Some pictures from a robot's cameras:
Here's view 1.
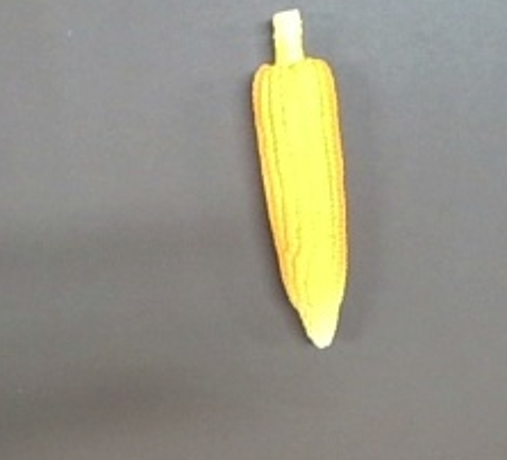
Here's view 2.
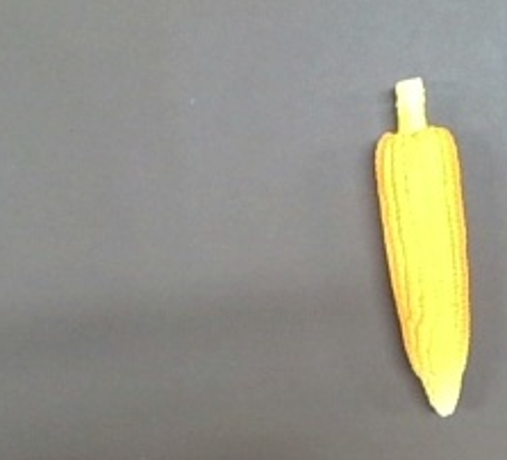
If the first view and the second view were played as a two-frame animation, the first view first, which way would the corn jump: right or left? right
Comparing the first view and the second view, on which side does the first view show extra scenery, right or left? right
